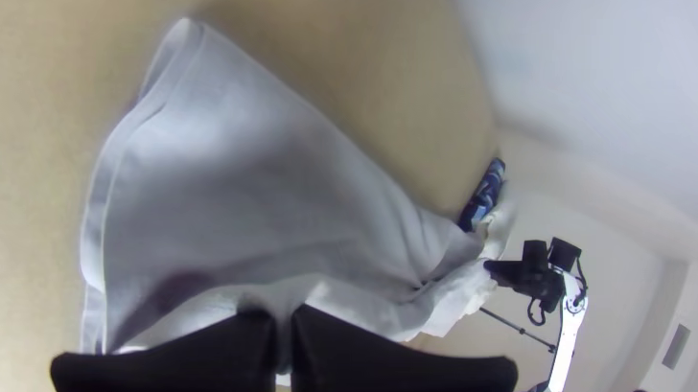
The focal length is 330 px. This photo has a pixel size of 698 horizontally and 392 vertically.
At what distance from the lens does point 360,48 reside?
0.659 ft

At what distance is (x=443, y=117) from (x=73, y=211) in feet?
1.16

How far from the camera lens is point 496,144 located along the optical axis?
706 mm

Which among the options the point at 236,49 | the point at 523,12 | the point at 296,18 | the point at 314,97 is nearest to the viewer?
the point at 236,49

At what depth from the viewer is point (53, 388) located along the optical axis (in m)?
0.09

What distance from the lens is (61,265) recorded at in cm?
8.9

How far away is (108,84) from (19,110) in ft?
0.11

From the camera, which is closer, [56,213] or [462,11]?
[56,213]

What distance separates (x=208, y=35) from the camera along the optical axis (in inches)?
4.39

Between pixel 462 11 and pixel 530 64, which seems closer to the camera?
pixel 462 11

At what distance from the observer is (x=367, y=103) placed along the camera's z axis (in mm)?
226

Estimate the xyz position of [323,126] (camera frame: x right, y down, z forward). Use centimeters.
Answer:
(-1.4, -4.0, 19.0)

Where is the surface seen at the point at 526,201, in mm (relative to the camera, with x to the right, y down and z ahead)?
(1141, 13, 1890)

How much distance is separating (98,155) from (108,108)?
18mm

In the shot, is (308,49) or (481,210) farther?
(481,210)

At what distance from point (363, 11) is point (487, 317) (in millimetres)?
1640

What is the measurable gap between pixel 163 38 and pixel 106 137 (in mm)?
43

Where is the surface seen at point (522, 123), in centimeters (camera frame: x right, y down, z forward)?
(59.0, -24.8, 98.7)

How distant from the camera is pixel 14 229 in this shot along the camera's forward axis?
2.77 inches

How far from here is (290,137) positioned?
0.549 feet

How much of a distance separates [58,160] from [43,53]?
1.55 inches

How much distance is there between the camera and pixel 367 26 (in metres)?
0.20

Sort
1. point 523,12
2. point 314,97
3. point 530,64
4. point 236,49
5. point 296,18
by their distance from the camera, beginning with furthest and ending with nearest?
point 530,64 → point 523,12 → point 314,97 → point 296,18 → point 236,49
